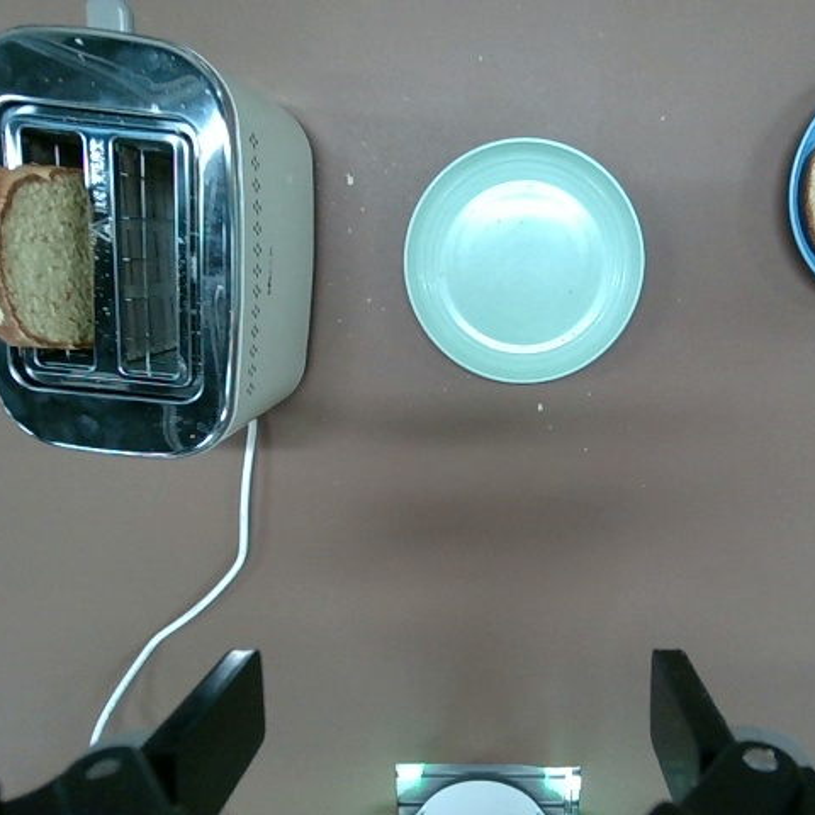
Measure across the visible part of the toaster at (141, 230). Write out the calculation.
Physical span ≈ 24.3 cm
Edge pixels: (141, 36), (141, 454)
Apparent span = 454 − 36 = 418 px
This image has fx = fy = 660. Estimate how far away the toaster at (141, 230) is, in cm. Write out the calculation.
Distance = focal length × physical span / apparent span = 660 × 24.3 / 418 = 38.4 cm
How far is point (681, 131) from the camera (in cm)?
54.3
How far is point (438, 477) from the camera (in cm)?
61.5
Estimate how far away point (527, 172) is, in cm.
54.0
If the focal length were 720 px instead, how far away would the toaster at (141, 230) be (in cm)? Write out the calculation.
Distance = focal length × physical span / apparent span = 720 × 24.3 / 418 = 41.9 cm
